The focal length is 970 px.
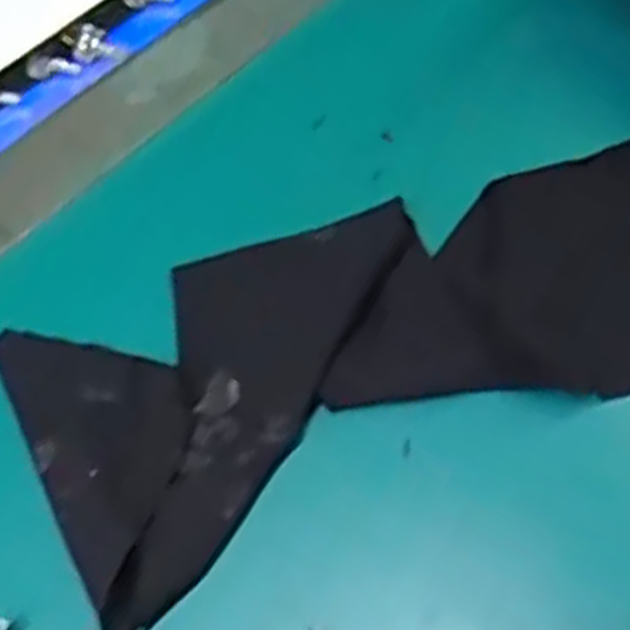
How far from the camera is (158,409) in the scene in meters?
0.395

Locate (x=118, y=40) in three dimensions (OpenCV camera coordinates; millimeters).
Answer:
(-103, -144, 509)

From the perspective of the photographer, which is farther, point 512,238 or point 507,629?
point 512,238

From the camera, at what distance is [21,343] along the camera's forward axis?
0.427 meters

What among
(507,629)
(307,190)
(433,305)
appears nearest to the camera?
(507,629)

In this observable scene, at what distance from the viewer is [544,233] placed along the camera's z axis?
0.409 metres

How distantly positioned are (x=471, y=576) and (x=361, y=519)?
0.046 m

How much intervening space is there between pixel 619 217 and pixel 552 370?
7.7 centimetres

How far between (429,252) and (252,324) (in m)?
0.081

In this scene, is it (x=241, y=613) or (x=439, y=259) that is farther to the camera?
(x=439, y=259)

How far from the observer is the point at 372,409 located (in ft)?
1.290

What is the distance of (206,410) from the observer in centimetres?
40.3

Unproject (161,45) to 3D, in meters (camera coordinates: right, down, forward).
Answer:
(-0.077, -0.136, 0.490)

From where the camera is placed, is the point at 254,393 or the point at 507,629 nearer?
the point at 507,629

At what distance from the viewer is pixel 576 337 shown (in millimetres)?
388

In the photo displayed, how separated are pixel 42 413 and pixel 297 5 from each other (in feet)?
0.795

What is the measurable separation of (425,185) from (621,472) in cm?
15.2

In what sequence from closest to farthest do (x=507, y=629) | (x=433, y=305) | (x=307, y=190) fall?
(x=507, y=629)
(x=433, y=305)
(x=307, y=190)

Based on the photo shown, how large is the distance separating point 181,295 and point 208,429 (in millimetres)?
60

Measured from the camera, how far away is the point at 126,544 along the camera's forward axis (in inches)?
14.69

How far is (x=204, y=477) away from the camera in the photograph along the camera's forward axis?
384 mm

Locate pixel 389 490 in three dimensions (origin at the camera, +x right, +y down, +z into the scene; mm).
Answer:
(29, 67, 381)

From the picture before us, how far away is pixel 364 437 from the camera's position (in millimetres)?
391
